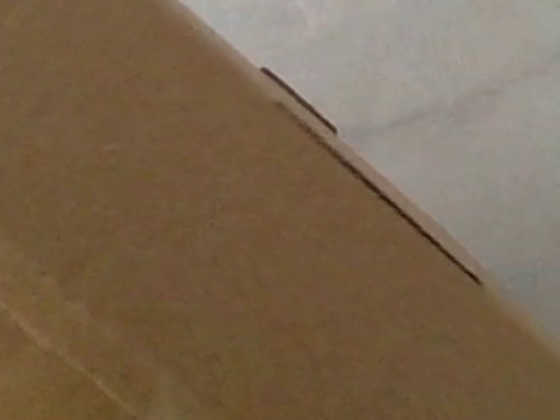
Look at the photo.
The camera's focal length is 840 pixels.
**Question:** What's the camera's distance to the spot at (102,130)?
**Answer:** The spot at (102,130) appears at a camera distance of 11.2cm.

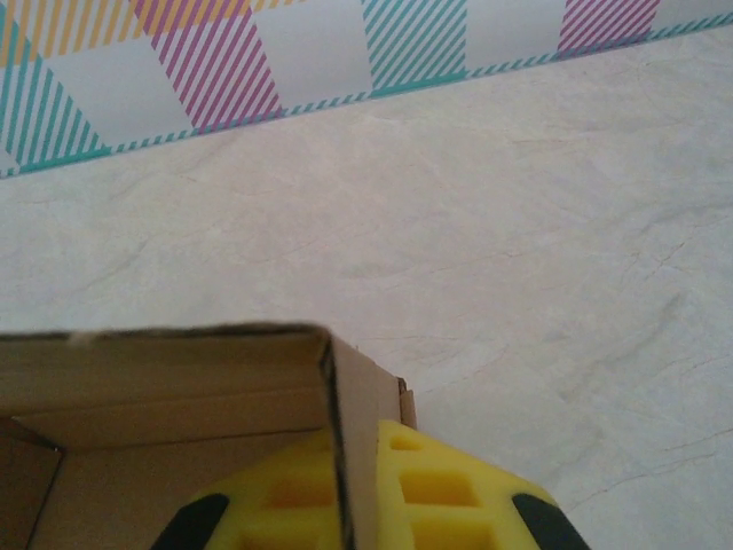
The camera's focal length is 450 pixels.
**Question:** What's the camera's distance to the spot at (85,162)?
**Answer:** The spot at (85,162) appears at a camera distance of 40.8cm.

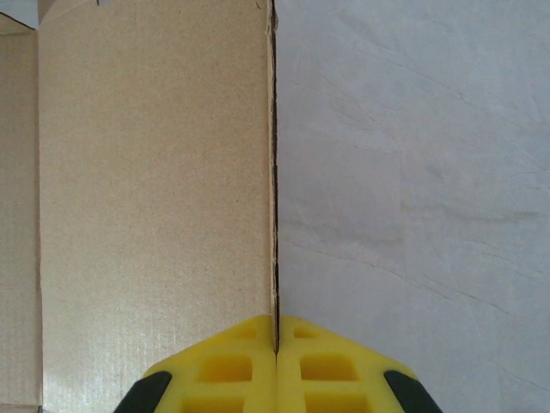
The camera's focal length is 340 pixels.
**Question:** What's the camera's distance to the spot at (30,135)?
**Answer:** The spot at (30,135) appears at a camera distance of 16.7cm.

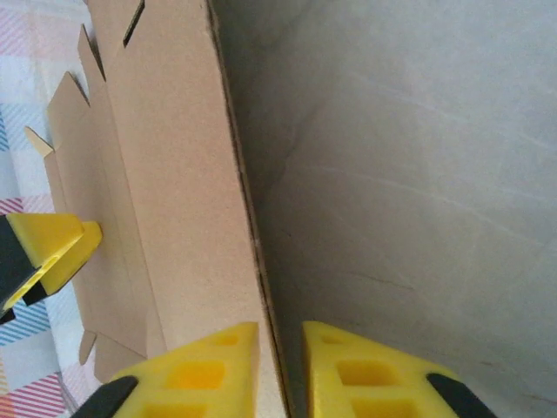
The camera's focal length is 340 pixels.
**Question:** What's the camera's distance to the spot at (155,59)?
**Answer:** The spot at (155,59) appears at a camera distance of 14.5cm.

